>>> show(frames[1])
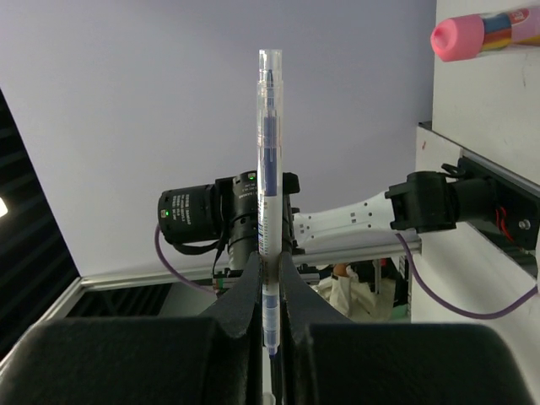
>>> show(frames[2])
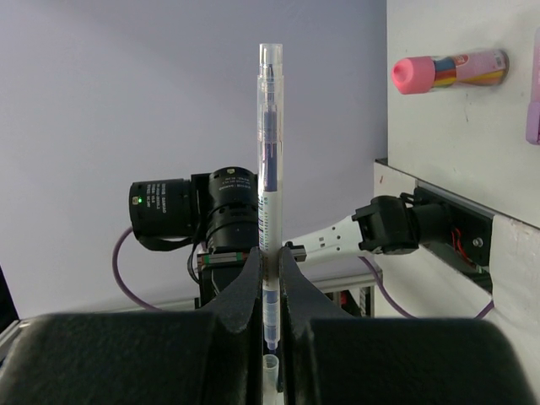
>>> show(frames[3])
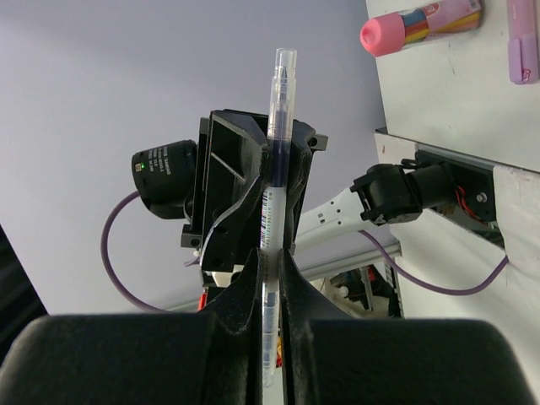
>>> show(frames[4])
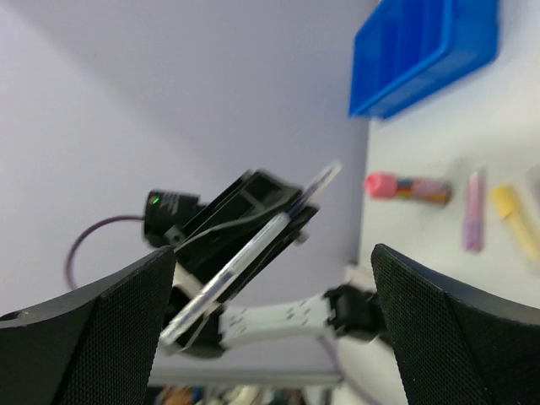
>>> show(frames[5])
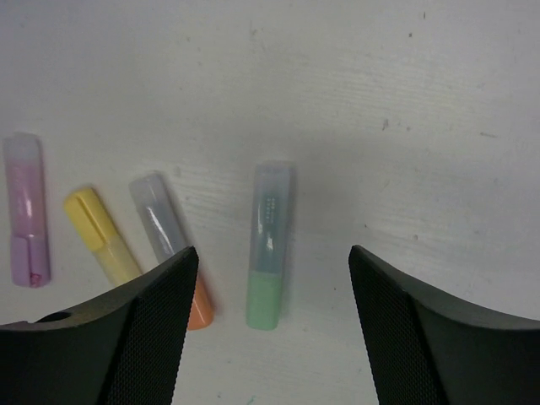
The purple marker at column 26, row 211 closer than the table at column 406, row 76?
no
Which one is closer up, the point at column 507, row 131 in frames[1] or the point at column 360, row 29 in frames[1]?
point at column 507, row 131 in frames[1]
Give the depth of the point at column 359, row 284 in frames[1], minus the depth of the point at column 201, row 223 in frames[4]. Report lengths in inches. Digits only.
52.5
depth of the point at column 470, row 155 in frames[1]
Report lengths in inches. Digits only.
21.4
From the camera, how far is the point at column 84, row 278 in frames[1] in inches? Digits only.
35.4
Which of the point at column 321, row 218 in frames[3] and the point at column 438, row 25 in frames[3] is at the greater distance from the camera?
point at column 321, row 218 in frames[3]
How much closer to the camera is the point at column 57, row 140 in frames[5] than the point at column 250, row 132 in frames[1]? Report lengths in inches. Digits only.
19.5
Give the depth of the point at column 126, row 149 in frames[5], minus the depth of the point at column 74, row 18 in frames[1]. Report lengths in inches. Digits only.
-16.0
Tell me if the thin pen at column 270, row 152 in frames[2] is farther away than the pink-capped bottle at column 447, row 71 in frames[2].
no
